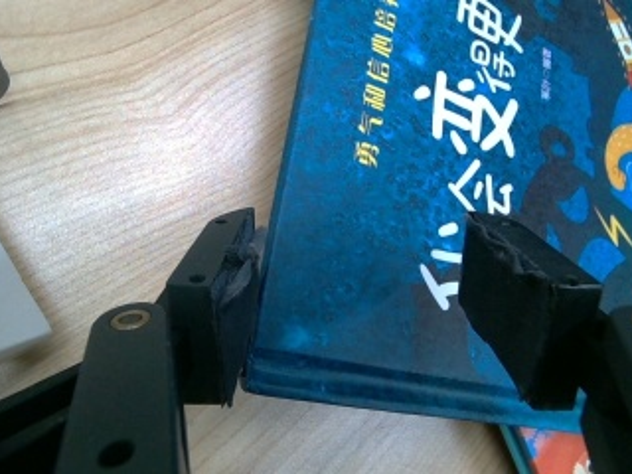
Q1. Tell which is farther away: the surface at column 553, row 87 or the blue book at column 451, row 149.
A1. surface at column 553, row 87

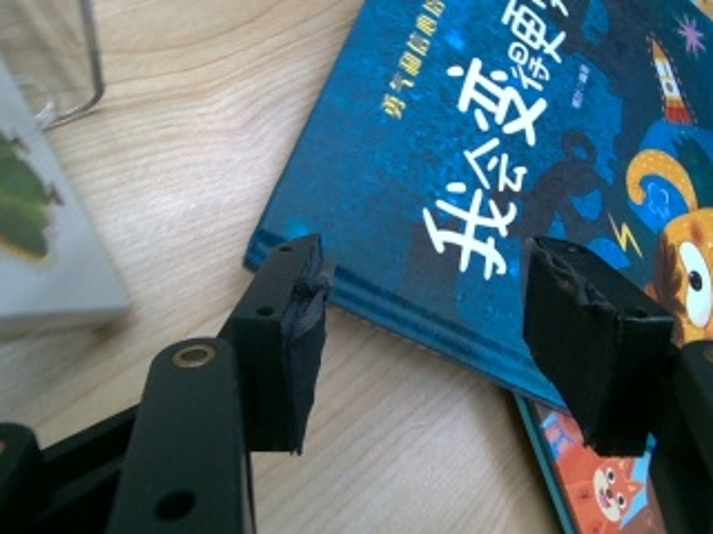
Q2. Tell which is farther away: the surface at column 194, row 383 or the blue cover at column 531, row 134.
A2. blue cover at column 531, row 134

